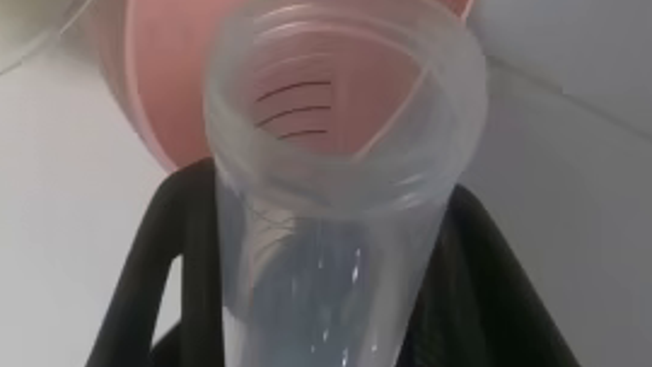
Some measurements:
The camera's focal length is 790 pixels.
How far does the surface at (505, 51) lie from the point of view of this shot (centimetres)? 44.6
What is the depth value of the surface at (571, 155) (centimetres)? 47.1
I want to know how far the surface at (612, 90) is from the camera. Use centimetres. 40.3
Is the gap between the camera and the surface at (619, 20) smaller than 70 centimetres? Yes.
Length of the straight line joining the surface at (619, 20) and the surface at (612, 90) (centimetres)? 4.7
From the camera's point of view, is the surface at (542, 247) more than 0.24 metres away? Yes.
